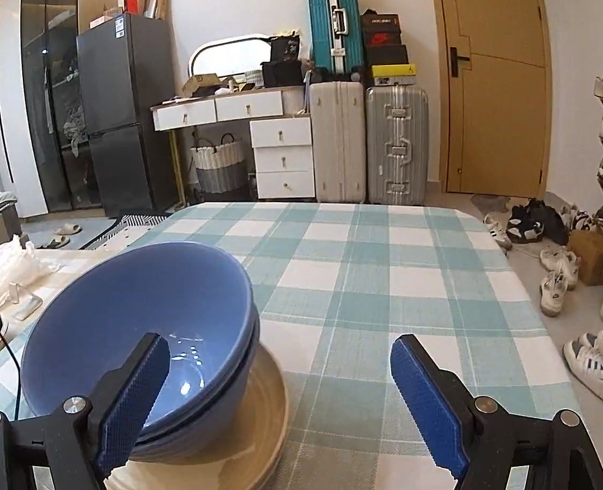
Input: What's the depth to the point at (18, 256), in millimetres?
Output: 564 mm
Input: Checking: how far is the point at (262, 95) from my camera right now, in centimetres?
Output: 156.6 cm
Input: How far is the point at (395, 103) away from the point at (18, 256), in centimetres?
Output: 163.6 cm
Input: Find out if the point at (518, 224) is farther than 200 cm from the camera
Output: no
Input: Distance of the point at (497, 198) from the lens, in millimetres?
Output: 1947 mm
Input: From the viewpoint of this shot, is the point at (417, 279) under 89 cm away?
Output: yes
